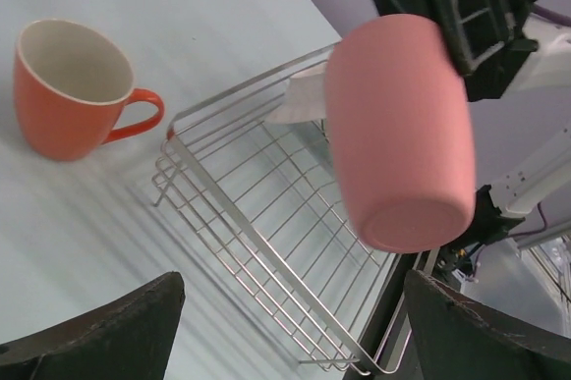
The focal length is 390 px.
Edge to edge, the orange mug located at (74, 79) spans 9.5 cm.
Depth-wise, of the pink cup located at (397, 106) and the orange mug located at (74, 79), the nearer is the pink cup.
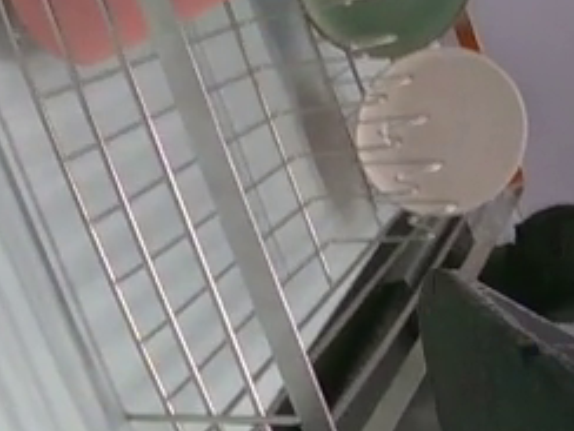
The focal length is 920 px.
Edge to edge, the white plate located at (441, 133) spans 11.3 cm.
